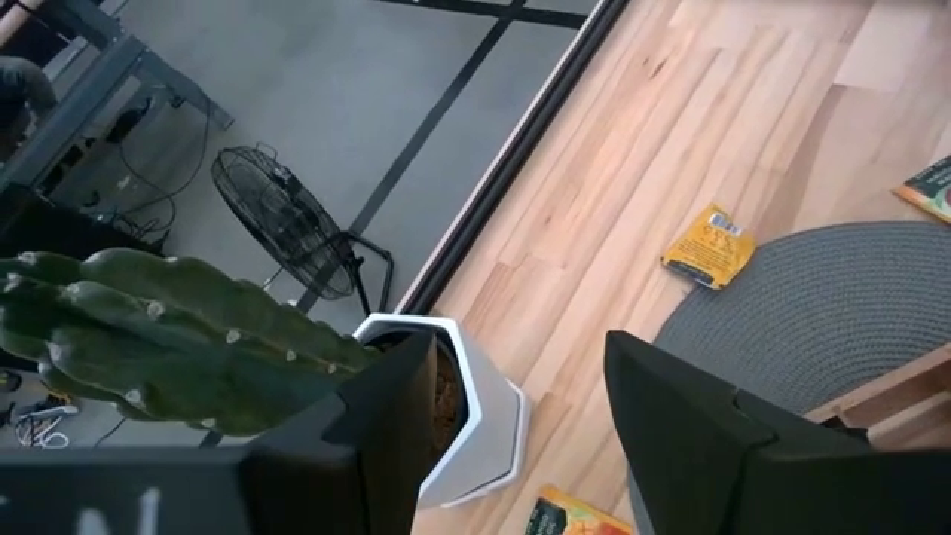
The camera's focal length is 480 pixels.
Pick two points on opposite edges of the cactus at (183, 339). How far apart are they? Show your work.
Actual size ≈ 6.3 cm
Opposite edges: (170, 419), (198, 259)
Size in pixels = sqrt((198 - 170)^2 + (419 - 259)^2) = 162 px
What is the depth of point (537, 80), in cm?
177.9
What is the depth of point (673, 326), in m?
0.417
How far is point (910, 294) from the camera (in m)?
0.361
